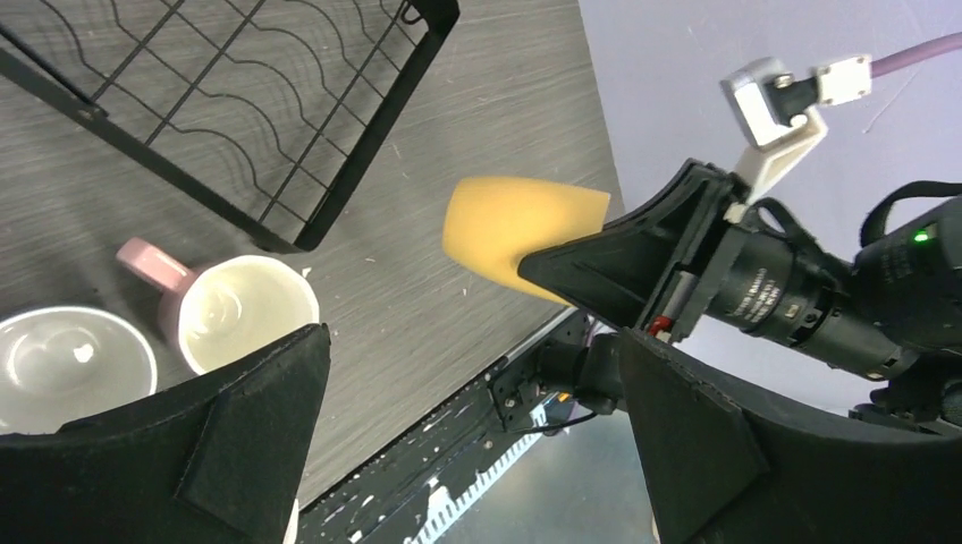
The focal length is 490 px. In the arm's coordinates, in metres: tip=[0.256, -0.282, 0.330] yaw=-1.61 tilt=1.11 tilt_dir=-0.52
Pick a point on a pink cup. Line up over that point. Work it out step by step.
Pink cup: at (235, 303)
Going straight down, the gripper lands at: (230, 314)
Gap right in the image ≈ 0.002 m
Gap up in the image ≈ 0.008 m
Image right, in the arm's axes = (cos(yaw), sin(yaw)) = (cos(-1.61), sin(-1.61)) = (-0.039, -0.999)
Image up, in the arm's axes = (-sin(yaw), cos(yaw)) = (0.999, -0.039)
Move = gap right × image right + gap up × image up = 0.002 × (-0.039, -0.999) + 0.008 × (0.999, -0.039) = (0.008, -0.002) m
Goal = tip + move = (0.256, -0.282) + (0.008, -0.002) = (0.264, -0.284) m
Length of the move = √(0.008² + (-0.002)²) = 0.008 m
Lined up to begin with (within 0.02 m)? 0.008 < 0.02, so yes
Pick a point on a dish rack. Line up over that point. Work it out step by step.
Dish rack: at (245, 93)
Going straight down, the gripper lands at: (230, 314)
Gap right in the image ≈ 0.018 m
Gap up in the image ≈ 0.170 m
Image right, in the arm's axes = (cos(yaw), sin(yaw)) = (cos(-1.61), sin(-1.61)) = (-0.039, -0.999)
Image up, in the arm's axes = (-sin(yaw), cos(yaw)) = (0.999, -0.039)
Move = gap right × image right + gap up × image up = 0.018 × (-0.039, -0.999) + 0.170 × (0.999, -0.039) = (0.169, -0.025) m
Goal = tip + move = (0.256, -0.282) + (0.169, -0.025) = (0.425, -0.307) m
Length of the move = √(0.169² + (-0.025)²) = 0.171 m
Lined up to begin with (within 0.02 m)? 0.171 ≥ 0.02, so no
